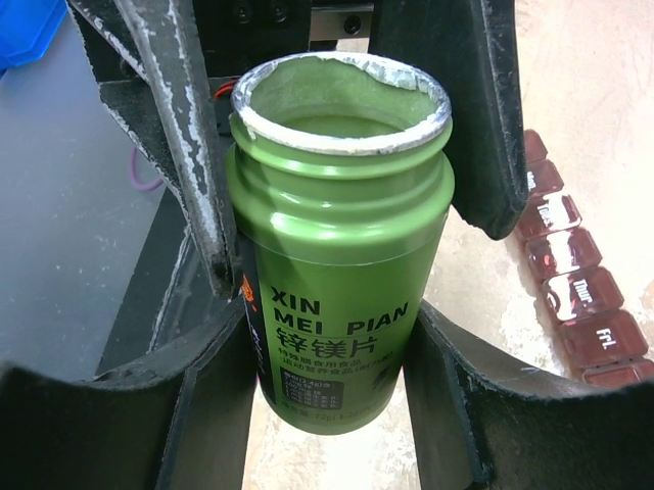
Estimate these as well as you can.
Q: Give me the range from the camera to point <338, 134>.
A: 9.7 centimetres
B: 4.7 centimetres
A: A
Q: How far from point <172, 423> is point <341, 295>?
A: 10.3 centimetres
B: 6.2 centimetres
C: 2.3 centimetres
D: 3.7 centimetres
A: D
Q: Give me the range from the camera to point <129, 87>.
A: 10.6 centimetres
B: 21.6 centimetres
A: A
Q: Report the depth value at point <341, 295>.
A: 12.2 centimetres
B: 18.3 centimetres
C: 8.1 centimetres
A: C
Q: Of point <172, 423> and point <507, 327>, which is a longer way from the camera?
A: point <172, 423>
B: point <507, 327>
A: B
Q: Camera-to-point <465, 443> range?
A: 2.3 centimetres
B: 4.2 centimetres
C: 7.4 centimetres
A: C
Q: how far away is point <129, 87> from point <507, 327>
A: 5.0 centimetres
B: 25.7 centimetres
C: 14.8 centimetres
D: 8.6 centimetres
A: B
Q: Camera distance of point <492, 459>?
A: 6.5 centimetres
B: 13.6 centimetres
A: A
